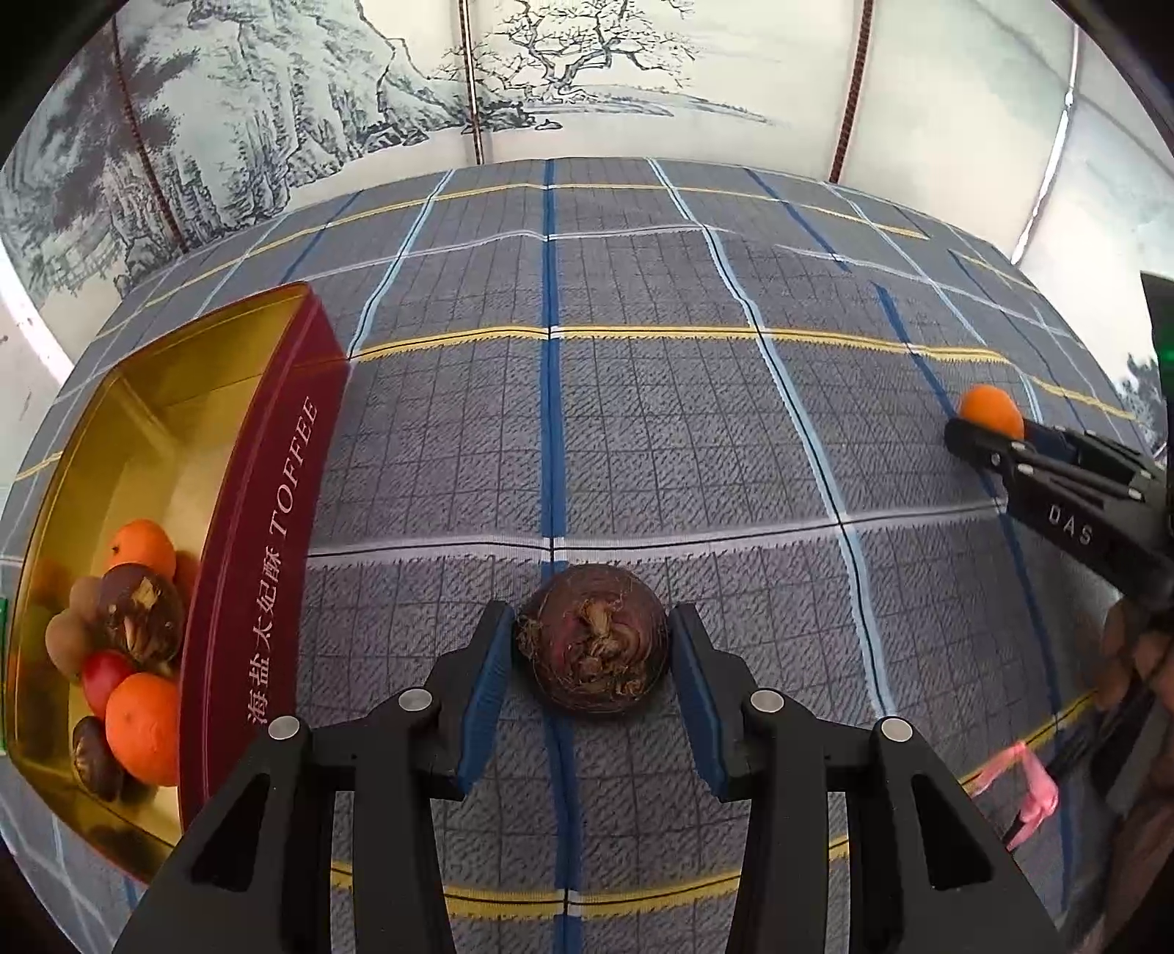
[request] Should a rope on the fruit tin at [205, 432] be pulled rightwards to centre it in the frame?
[reply] yes
[request] The fruit tin at [205, 432] lands on which side, left or right, if the image is flipped side-to-side?
[reply] right
